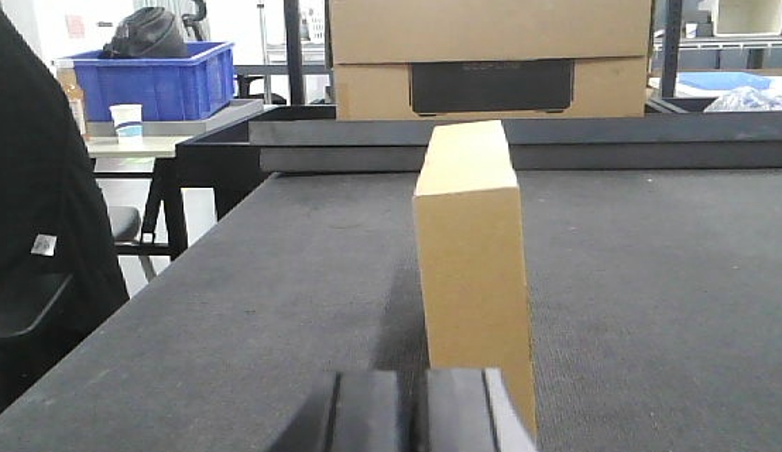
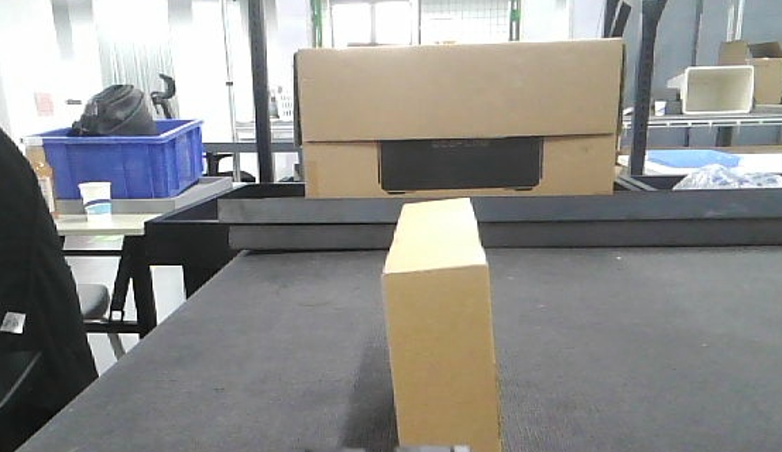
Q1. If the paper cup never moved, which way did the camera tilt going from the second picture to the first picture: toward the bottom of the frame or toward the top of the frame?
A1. Toward the bottom of the frame.

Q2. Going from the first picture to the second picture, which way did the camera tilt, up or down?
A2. Up.

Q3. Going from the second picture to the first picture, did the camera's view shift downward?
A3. Yes.

